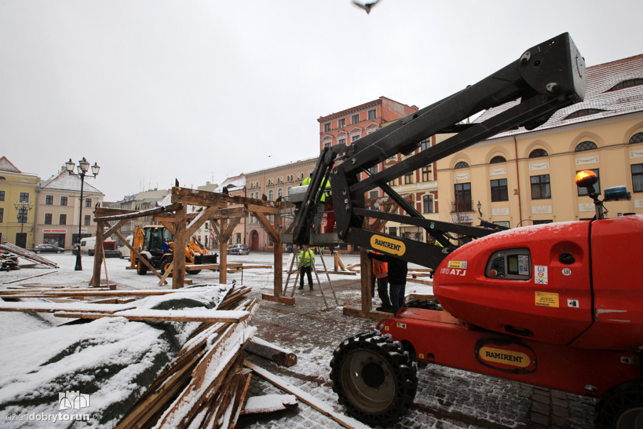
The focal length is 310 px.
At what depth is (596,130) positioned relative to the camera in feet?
76.1

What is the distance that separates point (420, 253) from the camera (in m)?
3.42

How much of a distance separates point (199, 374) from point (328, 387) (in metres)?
1.66

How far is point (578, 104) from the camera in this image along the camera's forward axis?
2553 cm

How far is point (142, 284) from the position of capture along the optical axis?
12703 mm

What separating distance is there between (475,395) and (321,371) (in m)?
1.87

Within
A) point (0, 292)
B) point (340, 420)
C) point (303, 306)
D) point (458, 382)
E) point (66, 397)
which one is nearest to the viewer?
point (66, 397)

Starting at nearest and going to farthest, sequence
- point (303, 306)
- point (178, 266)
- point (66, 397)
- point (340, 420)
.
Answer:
point (66, 397), point (340, 420), point (178, 266), point (303, 306)

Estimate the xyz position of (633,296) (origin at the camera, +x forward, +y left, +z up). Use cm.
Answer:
(199, -198, -52)

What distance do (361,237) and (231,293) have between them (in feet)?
7.94

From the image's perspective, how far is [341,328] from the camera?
614cm

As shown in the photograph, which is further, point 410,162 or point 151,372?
point 410,162

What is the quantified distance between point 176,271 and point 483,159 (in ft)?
91.9

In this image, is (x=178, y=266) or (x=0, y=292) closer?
(x=0, y=292)

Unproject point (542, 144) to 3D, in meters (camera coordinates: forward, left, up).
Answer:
(25.36, -17.79, 5.62)

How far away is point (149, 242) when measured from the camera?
58.3 feet

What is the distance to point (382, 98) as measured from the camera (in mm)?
41031

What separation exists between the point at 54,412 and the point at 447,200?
1225 inches

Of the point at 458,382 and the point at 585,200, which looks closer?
the point at 458,382

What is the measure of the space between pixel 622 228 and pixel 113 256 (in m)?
42.2

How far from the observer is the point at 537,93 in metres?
2.75

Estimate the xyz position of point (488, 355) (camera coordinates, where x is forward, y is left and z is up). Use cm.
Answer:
(281, -149, -126)

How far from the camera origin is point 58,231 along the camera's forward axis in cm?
5384
